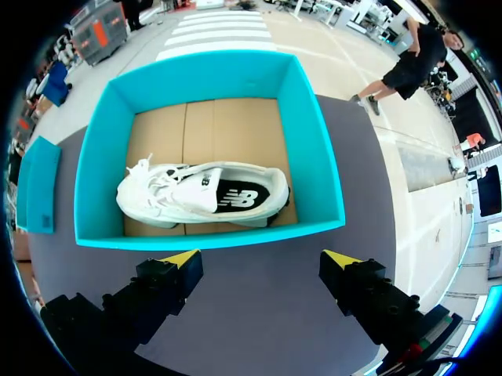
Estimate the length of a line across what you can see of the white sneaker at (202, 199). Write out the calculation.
Physical size ≈ 7.2 cm
Edges: (201, 223), (204, 164)
Size in the image = √((204 − 201)² + (223 − 164)²) = 59 px
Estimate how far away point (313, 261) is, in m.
0.300
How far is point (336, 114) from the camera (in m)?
0.383
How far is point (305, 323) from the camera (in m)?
0.271
